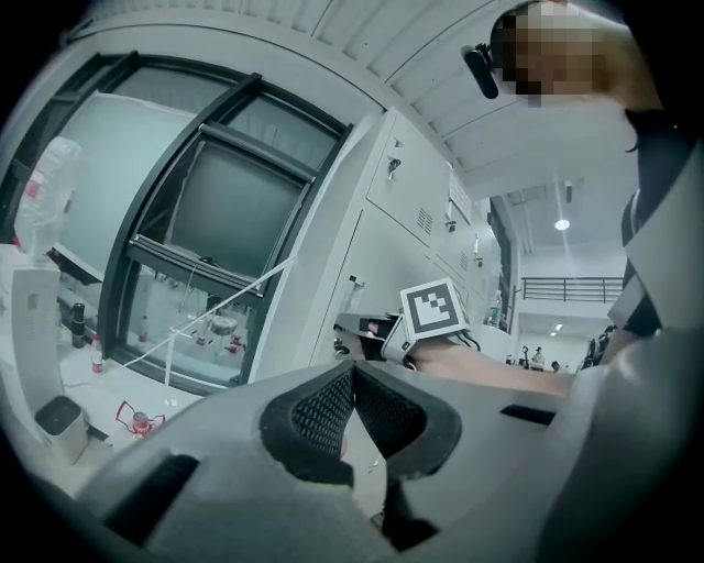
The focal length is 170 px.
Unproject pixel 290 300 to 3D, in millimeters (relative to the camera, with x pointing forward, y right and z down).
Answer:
(449, -172, 63)

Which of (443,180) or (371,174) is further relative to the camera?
(443,180)

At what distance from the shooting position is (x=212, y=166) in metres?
0.752

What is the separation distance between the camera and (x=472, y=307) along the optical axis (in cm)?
65.4

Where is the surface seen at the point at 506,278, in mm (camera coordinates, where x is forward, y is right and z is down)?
(3780, 4457, 10)

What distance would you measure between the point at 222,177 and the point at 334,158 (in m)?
0.789

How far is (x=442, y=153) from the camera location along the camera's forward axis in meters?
1.242

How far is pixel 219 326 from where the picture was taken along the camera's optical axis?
1138 millimetres

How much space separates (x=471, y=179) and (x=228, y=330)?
2779 millimetres

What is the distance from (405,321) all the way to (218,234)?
1142 millimetres

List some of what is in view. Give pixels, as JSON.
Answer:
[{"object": "window wall", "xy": [219, 209]}]

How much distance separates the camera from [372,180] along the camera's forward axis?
0.363 metres

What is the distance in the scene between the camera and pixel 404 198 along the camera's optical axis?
0.416m

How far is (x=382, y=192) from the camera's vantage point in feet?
1.235

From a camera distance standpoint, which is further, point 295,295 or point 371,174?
point 295,295

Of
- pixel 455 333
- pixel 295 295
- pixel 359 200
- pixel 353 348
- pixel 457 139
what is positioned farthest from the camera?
pixel 457 139

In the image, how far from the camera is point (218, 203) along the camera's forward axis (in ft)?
2.669

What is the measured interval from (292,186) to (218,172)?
1.654 feet
